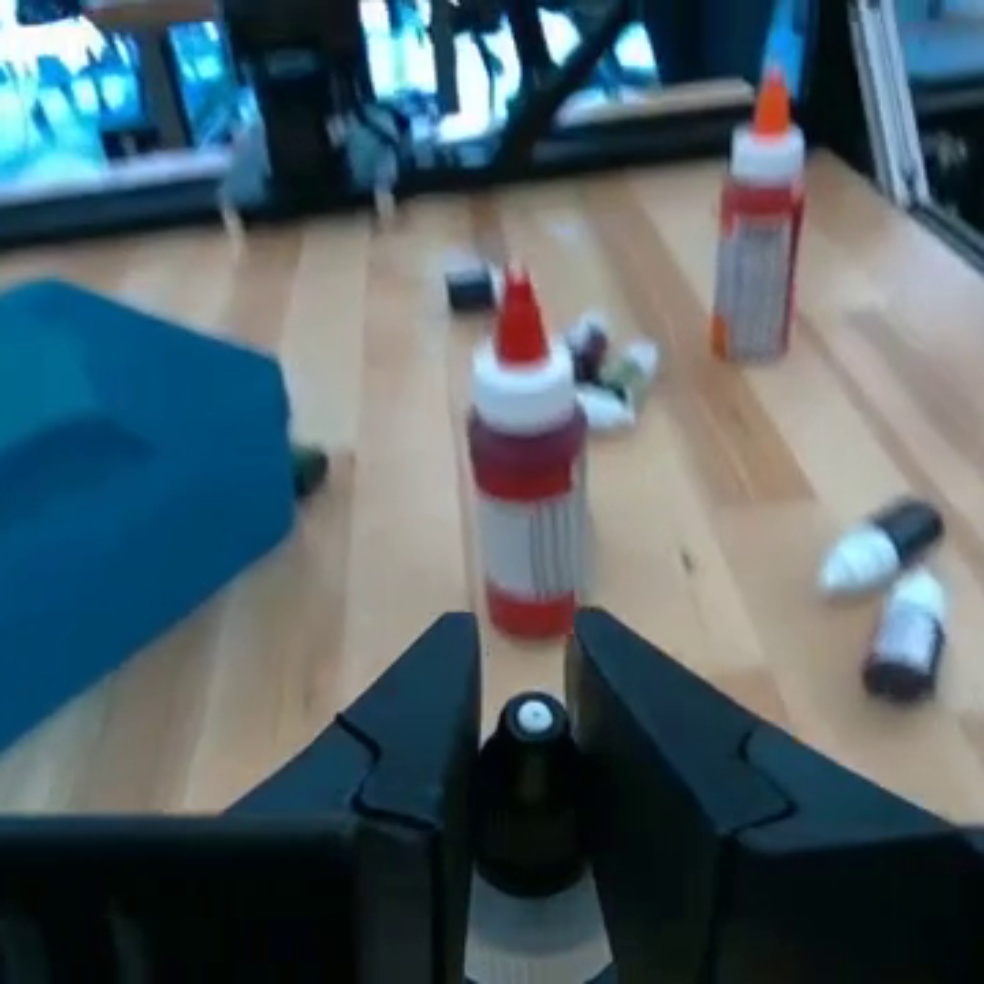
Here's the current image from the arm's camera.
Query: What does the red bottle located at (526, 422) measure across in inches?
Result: about 1.2 inches
